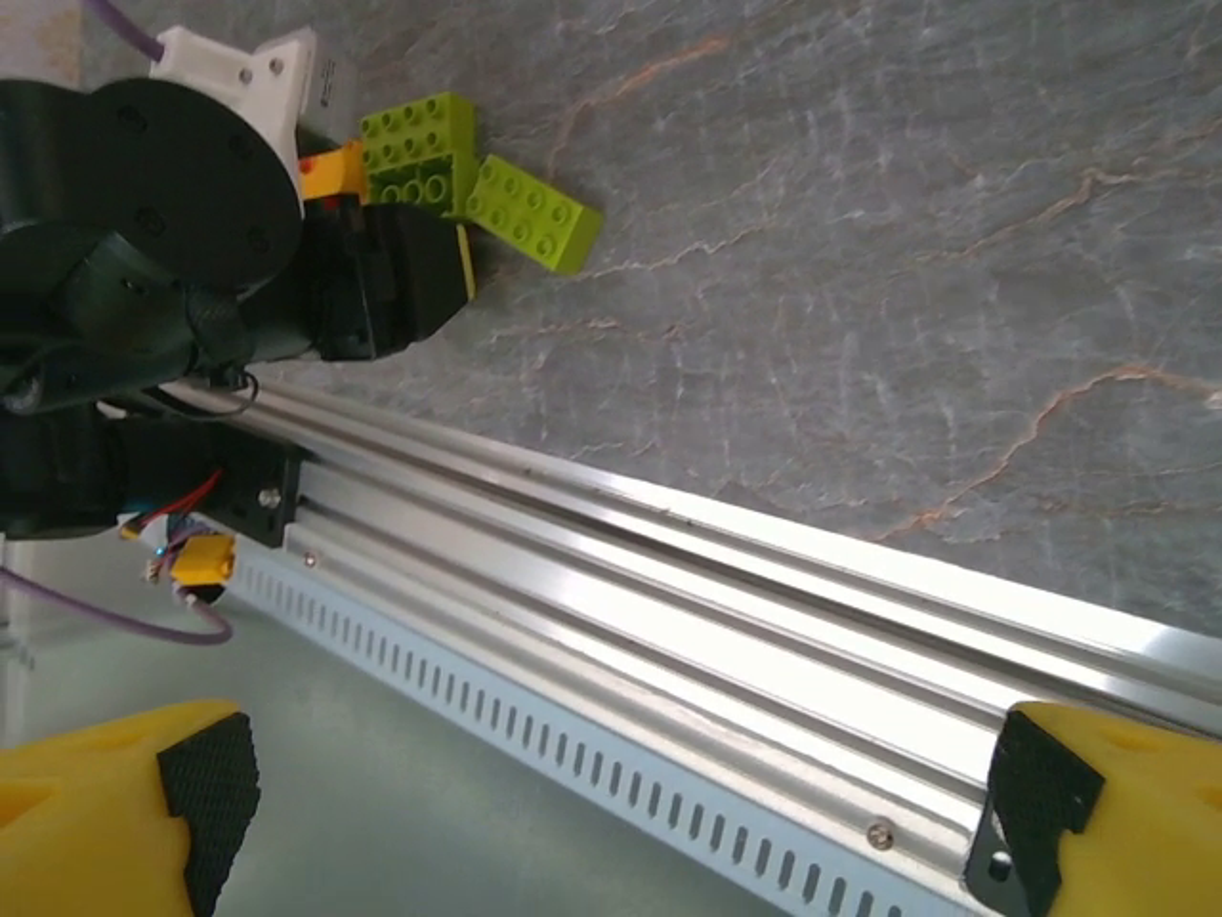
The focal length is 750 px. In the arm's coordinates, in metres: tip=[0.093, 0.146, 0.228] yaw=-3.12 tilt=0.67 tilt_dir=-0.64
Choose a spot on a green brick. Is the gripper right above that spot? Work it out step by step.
Green brick: at (524, 211)
Spot straight below the gripper: (933, 514)
Offset right in the picture ~ -0.176 m
Offset up in the picture ~ 0.132 m
Picture right, in the arm's axes = (cos(yaw), sin(yaw)) = (cos(-3.12), sin(-3.12)) = (-1.000, -0.022)
Picture up, in the arm's axes = (-sin(yaw), cos(yaw)) = (0.022, -1.000)
Move = offset right * picture right + offset up * picture up = -0.176 * (-1.000, -0.022) + 0.132 * (0.022, -1.000) = (0.179, -0.128) m
Goal = tip + move = (0.093, 0.146) + (0.179, -0.128) = (0.272, 0.018) m
Distance to move = sqrt(0.179**2 + (-0.128)**2) = 0.220 m
Lined up (within 0.02 m)? 0.220 >= 0.02, so no
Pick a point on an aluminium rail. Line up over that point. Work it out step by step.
Aluminium rail: at (787, 696)
Spot straight below the gripper: (933, 514)
Offset right in the picture ~ -0.057 m
Offset up in the picture ~ -0.081 m
Picture right, in the arm's axes = (cos(yaw), sin(yaw)) = (cos(-3.12), sin(-3.12)) = (-1.000, -0.022)
Picture up, in the arm's axes = (-sin(yaw), cos(yaw)) = (0.022, -1.000)
Move = offset right * picture right + offset up * picture up = -0.057 * (-1.000, -0.022) + (-0.081) * (0.022, -1.000) = (0.055, 0.082) m
Goal = tip + move = (0.093, 0.146) + (0.055, 0.082) = (0.148, 0.228) m
Distance to move = sqrt(0.055**2 + 0.082**2) = 0.099 m
Lined up to begin with (within 0.02 m)? 0.099 >= 0.02, so no
